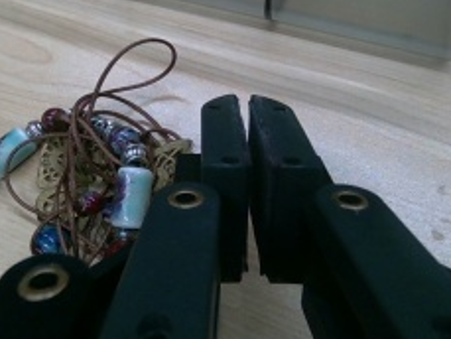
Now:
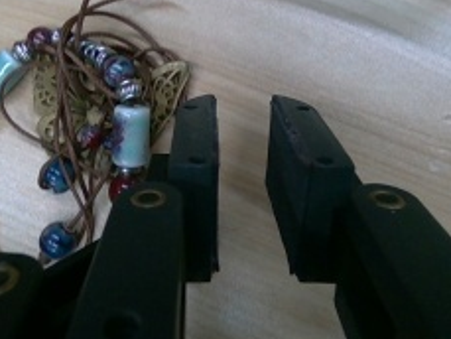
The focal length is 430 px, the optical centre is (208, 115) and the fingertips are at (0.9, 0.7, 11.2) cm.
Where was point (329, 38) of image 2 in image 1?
[320, 123]
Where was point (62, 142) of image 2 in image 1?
[61, 210]
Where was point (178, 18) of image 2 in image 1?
[182, 108]
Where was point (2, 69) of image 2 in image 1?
[14, 143]
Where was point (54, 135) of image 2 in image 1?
[52, 208]
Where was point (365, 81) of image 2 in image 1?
[358, 159]
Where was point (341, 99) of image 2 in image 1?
[340, 175]
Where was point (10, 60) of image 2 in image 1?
[23, 135]
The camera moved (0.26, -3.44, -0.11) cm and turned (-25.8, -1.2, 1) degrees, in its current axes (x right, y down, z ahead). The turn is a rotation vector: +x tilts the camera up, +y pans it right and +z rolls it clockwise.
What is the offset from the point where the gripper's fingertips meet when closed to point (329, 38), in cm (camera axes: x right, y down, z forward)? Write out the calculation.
Match in image 1: (320, 123)
Lens distortion: small
Without the rotation = (320, 123) rotated by (25.8, 1.2, -1) degrees = (340, -86)
Shift in y = -86 - 38 = -124 px
Pixels from centre = -86 - 115 = -201 px
Depth = (focal length * move down - pixels from centre * move ahead) / shift = (430 * (-3.44) - (-201) * (-0.11)) / (-124) = (-1479.2 - 22.11) / (-124) = -1501.31 / (-124) = 12.1 cm
Right of the camera = (x - centre x) * depth / focal length = (329 - 208) * 12.1 / 430 = 3.4 cm
Down from the camera = (y - centre y) * depth / focal length = (38 - 115) * 12.1 / 430 = -2.2 cm
From the fingertips = (right, down, depth) - fingertips = (3.4, -2.2, 12.1) - (0.9, 0.7, 11.2) = (2.5, -2.9, 0.9) cm
Between the fingers? no
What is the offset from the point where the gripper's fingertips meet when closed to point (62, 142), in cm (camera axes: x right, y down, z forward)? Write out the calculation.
Match in image 1: (61, 210)
Lens distortion: small
Without the rotation = (61, 210) rotated by (25.8, 1.2, -1) degrees = (71, 16)
Shift in y = 16 - 142 = -126 px
Pixels from centre = 16 - 115 = -99 px
Depth = (focal length * move down - pixels from centre * move ahead) / shift = (430 * (-3.44) - (-99) * (-0.11)) / (-126) = (-1479.2 - 10.89) / (-126) = -1490.09 / (-126) = 11.8 cm
Right of the camera = (x - centre x) * depth / focal length = (62 - 208) * 11.8 / 430 = -4.0 cm
Down from the camera = (y - centre y) * depth / focal length = (142 - 115) * 11.8 / 430 = 0.7 cm
From the fingertips = (right, down, depth) - fingertips = (-4.0, 0.7, 11.8) - (0.9, 0.7, 11.2) = (-4.9, 0.0, 0.6) cm
Between the fingers? maybe
